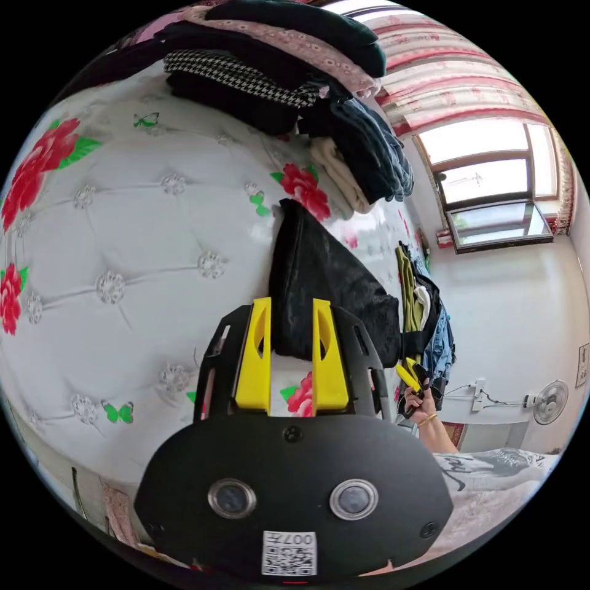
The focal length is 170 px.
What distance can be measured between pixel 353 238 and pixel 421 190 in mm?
1724

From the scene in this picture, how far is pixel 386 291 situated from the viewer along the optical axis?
1.893ft

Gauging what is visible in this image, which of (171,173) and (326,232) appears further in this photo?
(326,232)

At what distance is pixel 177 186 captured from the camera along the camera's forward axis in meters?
0.16

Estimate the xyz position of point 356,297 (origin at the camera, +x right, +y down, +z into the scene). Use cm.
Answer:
(13.9, -0.5, 39.6)

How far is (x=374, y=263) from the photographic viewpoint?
0.53 meters

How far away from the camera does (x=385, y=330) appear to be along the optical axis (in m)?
0.49

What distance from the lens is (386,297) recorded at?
51.6cm

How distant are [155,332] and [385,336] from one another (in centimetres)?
55.0

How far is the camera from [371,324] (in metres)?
0.44

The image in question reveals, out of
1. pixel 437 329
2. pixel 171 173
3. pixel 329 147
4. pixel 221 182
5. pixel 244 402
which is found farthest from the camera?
pixel 437 329

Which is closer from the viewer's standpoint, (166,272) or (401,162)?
(166,272)

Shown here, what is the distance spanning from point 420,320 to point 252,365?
38.17 inches

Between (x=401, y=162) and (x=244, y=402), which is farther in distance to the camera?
(x=401, y=162)

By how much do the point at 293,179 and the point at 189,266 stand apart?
274 mm

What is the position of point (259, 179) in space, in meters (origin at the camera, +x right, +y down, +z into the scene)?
(-0.066, -0.204, 0.247)

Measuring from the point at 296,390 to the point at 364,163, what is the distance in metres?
0.48

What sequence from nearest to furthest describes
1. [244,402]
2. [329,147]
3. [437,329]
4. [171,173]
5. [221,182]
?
[244,402], [171,173], [221,182], [329,147], [437,329]

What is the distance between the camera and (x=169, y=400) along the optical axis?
0.14 m

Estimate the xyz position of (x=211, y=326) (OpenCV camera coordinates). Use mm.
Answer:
(-101, 31, 184)

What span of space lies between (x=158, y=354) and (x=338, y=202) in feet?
1.63

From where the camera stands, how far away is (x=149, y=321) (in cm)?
13.6

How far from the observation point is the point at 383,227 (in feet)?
2.18
